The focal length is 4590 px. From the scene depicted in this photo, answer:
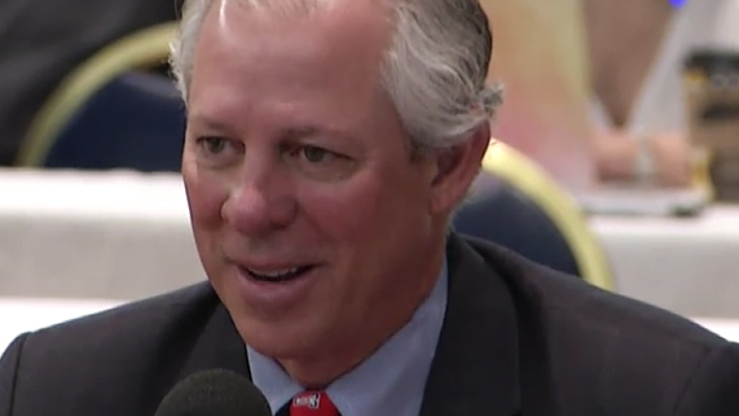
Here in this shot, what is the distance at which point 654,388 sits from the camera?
347cm

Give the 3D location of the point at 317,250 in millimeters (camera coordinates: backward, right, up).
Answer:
(-3439, -39, -32)

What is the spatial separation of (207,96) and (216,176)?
0.24ft

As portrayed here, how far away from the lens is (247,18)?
3.36 m

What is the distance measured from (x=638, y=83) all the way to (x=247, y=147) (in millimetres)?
4673

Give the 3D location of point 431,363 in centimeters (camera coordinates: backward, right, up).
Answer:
(-356, 5, -12)

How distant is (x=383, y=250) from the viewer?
3.47 m

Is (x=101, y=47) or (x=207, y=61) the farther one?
(x=101, y=47)

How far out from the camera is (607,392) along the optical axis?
3.47 metres

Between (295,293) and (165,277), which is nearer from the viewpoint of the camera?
(295,293)

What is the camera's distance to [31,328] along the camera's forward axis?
4.77 metres

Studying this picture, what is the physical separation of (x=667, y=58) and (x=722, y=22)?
0.14 meters

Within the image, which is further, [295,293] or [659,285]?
[659,285]

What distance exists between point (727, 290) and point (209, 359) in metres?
3.38

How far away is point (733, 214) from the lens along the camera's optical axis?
23.7 ft

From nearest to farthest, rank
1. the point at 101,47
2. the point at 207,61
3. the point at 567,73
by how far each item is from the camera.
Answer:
the point at 207,61
the point at 567,73
the point at 101,47

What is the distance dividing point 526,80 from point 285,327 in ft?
11.2

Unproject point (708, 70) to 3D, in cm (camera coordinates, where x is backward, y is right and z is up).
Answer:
(-736, 54, 22)

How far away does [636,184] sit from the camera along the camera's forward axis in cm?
732

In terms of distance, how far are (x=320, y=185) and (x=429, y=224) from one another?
0.17 m

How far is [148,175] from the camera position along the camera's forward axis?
7977mm

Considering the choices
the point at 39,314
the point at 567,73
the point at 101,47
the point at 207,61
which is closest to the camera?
the point at 207,61

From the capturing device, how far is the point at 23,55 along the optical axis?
9.18 metres
